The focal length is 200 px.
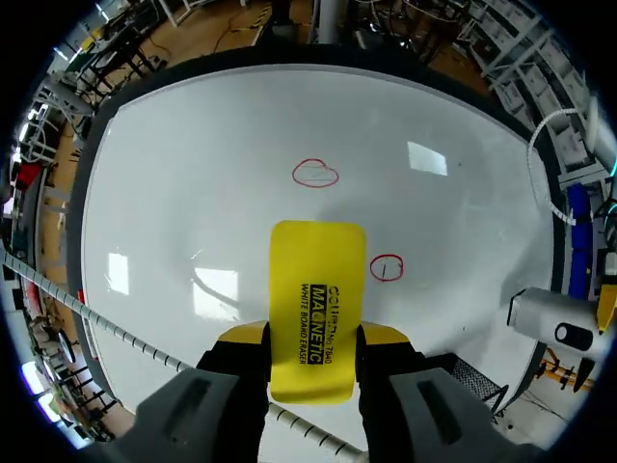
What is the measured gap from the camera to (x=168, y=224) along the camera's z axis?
0.17 meters

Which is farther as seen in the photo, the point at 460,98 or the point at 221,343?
the point at 460,98

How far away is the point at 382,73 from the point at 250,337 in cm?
30.0

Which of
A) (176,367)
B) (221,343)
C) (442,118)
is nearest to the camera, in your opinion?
(221,343)

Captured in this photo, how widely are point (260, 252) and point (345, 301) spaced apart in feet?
0.34

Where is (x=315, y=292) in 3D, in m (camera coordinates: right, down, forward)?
(0.001, 0.026, 0.092)

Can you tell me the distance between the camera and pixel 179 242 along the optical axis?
0.17 meters

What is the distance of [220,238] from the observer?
174 millimetres

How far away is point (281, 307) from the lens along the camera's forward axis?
0.09 meters

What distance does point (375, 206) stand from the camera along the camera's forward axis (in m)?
0.18

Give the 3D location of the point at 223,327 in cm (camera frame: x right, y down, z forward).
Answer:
(-8.7, 8.8, 16.8)

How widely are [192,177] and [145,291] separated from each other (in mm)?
142

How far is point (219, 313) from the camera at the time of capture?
6.66 inches

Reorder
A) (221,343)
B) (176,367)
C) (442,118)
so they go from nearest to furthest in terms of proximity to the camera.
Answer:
(221,343) < (176,367) < (442,118)

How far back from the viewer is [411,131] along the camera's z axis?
18.4 centimetres

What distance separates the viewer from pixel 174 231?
0.17 metres

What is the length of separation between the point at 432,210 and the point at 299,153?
5.63 inches

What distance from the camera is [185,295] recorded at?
16.9cm

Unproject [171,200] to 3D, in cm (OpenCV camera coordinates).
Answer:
(-15.1, -3.8, 17.5)

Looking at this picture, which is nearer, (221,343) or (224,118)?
(221,343)

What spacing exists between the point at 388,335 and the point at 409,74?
30.5 centimetres

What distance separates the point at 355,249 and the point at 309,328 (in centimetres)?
4.4
